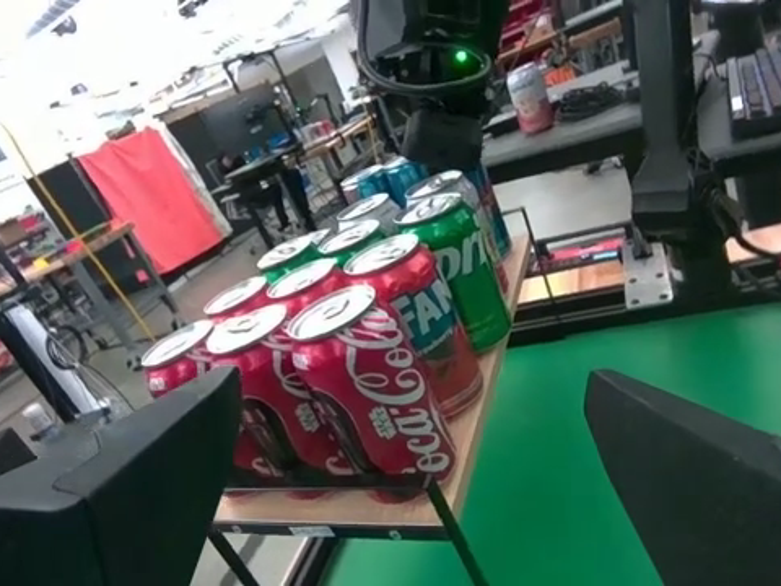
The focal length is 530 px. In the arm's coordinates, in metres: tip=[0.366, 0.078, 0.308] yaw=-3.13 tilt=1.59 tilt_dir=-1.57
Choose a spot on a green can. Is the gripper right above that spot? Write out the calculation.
Green can: pixel (440, 218)
Where the gripper would land: below the picture
Error right in the picture ≈ 0.031 m
Error up in the picture ≈ 0.280 m
Picture right, in the arm's axes = (cos(yaw), sin(yaw)) = (cos(-3.13), sin(-3.13)) = (-1.000, -0.012)
Picture up, in the arm's axes = (-sin(yaw), cos(yaw)) = (0.012, -1.000)
Move = error right * picture right + error up * picture up = 0.031 * (-1.000, -0.012) + 0.280 * (0.012, -1.000) = (-0.028, -0.280) m
Target = tip + move = (0.366, 0.078) + (-0.028, -0.280) = (0.338, -0.202) m
Distance to move = sqrt((-0.028)^2 + (-0.280)^2) = 0.281 m
Lined up (within 0.02 m)? 0.281 >= 0.02, so no
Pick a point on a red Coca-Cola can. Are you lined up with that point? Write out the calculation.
Red Coca-Cola can: pixel (357, 363)
Where the gripper would land: below the picture
Error right in the picture ≈ -0.041 m
Error up in the picture ≈ 0.148 m
Picture right, in the arm's axes = (cos(yaw), sin(yaw)) = (cos(-3.13), sin(-3.13)) = (-1.000, -0.012)
Picture up, in the arm's axes = (-sin(yaw), cos(yaw)) = (0.012, -1.000)
Move = error right * picture right + error up * picture up = -0.041 * (-1.000, -0.012) + 0.148 * (0.012, -1.000) = (0.043, -0.148) m
Target = tip + move = (0.366, 0.078) + (0.043, -0.148) = (0.409, -0.070) m
Distance to move = sqrt(0.043^2 + (-0.148)^2) = 0.154 m
Lined up (within 0.02 m)? 0.154 >= 0.02, so no
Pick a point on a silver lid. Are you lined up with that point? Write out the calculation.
Silver lid: pixel (241, 331)
Where the gripper would land: below the picture
Error right in the picture ≈ -0.109 m
Error up in the picture ≈ 0.200 m
Picture right, in the arm's axes = (cos(yaw), sin(yaw)) = (cos(-3.13), sin(-3.13)) = (-1.000, -0.012)
Picture up, in the arm's axes = (-sin(yaw), cos(yaw)) = (0.012, -1.000)
Move = error right * picture right + error up * picture up = -0.109 * (-1.000, -0.012) + 0.200 * (0.012, -1.000) = (0.111, -0.199) m
Target = tip + move = (0.366, 0.078) + (0.111, -0.199) = (0.477, -0.121) m
Distance to move = sqrt(0.111^2 + (-0.199)^2) = 0.228 m
Lined up (within 0.02 m)? 0.228 >= 0.02, so no
